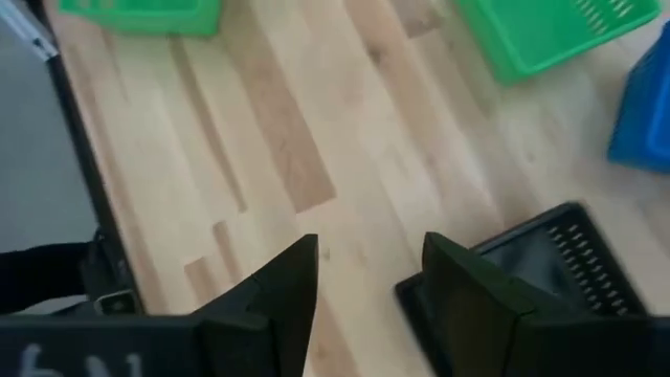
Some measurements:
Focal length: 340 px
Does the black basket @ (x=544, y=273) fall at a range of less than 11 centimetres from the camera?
no
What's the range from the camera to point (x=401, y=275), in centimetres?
32.4 centimetres
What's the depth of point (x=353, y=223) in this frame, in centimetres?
33.7 centimetres
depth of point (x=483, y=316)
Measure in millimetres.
70 millimetres
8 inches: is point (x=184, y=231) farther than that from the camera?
yes
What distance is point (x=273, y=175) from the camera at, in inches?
14.0 inches
